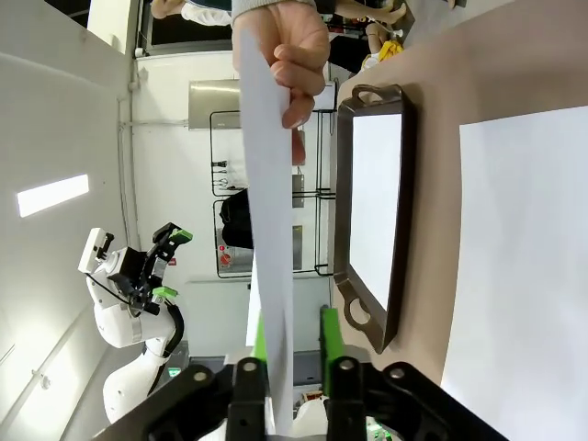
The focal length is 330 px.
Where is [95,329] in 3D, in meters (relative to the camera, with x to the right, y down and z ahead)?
(-1.945, 0.950, 2.687)

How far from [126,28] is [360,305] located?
14.679ft

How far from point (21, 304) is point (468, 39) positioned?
8.407 ft

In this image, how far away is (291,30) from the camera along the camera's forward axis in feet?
0.812

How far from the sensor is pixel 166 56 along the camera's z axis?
12.672 ft

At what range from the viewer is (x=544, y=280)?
197 mm

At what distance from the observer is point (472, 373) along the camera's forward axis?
0.922 feet

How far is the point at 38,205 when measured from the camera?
6.475 feet

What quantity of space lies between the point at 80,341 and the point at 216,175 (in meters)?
2.704

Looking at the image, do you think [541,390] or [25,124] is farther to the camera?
[25,124]

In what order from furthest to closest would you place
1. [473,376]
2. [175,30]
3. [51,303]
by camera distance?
[175,30] → [51,303] → [473,376]

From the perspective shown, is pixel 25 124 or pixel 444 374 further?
pixel 25 124

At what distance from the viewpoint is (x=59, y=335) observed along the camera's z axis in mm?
2070

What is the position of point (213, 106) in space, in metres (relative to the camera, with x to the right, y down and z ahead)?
(-1.093, -1.656, 4.078)

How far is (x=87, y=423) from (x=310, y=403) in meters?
2.598

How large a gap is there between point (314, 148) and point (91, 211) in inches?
114.31

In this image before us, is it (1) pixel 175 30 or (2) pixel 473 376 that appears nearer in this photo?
(2) pixel 473 376

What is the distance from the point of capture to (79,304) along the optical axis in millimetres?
2513

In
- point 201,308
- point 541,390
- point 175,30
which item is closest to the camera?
point 541,390

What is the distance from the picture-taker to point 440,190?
344 mm

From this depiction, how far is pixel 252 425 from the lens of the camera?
0.083 m

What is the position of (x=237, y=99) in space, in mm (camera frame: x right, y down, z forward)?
(-775, -1736, 4089)

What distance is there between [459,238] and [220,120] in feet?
13.959
